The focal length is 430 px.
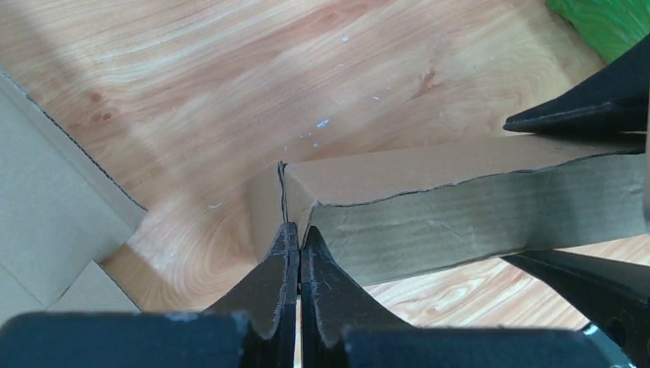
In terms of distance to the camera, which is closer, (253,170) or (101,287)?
(101,287)

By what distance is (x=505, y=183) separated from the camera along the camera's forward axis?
0.572 ft

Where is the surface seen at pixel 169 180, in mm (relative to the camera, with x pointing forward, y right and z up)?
(230, -86, 2)

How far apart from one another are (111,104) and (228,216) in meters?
0.09

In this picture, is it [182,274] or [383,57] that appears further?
[383,57]

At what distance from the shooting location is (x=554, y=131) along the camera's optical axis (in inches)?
7.15

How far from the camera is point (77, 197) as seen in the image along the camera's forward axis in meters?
0.21

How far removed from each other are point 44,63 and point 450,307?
27.5cm

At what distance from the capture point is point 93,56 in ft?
0.72

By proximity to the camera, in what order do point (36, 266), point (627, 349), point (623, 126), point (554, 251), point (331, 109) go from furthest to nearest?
1. point (331, 109)
2. point (36, 266)
3. point (554, 251)
4. point (623, 126)
5. point (627, 349)

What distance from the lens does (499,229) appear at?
17.8 centimetres

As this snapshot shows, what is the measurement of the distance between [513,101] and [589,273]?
0.17m

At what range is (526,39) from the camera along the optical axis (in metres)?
0.30

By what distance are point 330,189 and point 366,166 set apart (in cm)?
3.1

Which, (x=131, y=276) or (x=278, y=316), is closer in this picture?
(x=278, y=316)

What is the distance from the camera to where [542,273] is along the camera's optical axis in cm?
17.2

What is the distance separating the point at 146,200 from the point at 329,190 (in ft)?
0.42

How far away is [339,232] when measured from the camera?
158mm

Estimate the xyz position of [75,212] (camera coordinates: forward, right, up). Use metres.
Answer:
(0.212, -0.129, -0.015)

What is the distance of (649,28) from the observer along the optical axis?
25.2 centimetres

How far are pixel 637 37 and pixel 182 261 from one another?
0.973 ft

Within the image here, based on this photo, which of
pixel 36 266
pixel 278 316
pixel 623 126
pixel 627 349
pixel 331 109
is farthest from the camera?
pixel 331 109

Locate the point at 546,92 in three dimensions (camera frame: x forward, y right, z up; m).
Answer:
(0.301, 0.153, 0.063)
